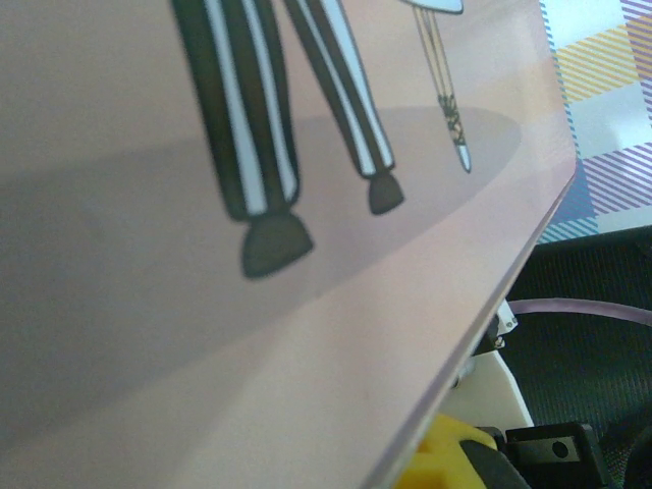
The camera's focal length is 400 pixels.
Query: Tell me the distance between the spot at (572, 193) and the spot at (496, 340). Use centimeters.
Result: 53.1 cm.
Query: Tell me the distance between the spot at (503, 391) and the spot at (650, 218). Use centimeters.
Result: 54.4 cm.
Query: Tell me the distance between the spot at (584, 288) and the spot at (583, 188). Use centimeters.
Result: 24.4 cm.
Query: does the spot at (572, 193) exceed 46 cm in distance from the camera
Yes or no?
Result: Yes.
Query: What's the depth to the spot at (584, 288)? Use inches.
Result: 17.0 in.
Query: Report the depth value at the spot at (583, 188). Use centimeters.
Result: 60.3 cm.
